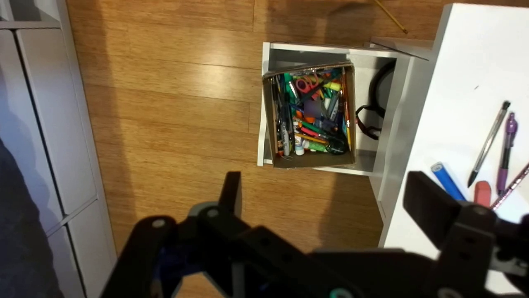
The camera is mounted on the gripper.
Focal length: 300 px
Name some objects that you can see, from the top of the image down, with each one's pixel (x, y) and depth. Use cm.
white drawer: [44, 55]; 117.3 cm
white cabinet: [477, 61]; 42.8 cm
scissors: [304, 84]; 71.4 cm
silver pen: [502, 113]; 44.8 cm
purple pen: [511, 126]; 45.1 cm
white drawer: [20, 133]; 110.8 cm
white glue bottle: [299, 148]; 77.9 cm
white drawer: [371, 158]; 86.2 cm
cardboard box: [310, 159]; 76.3 cm
red eraser: [482, 190]; 50.3 cm
white drawer: [96, 258]; 158.2 cm
white drawer: [67, 272]; 138.9 cm

